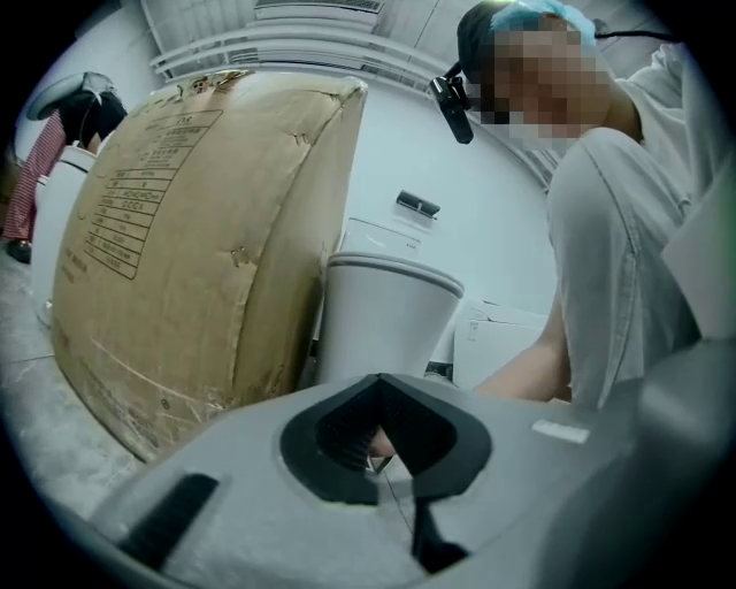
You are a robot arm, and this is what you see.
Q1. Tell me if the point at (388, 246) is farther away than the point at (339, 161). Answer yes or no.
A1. Yes.

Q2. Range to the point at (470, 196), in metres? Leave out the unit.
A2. 1.283

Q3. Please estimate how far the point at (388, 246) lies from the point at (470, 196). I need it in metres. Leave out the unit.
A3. 1.108

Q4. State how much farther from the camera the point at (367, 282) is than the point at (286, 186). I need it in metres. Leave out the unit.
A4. 0.188

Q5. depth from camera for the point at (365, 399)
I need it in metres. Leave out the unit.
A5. 0.090

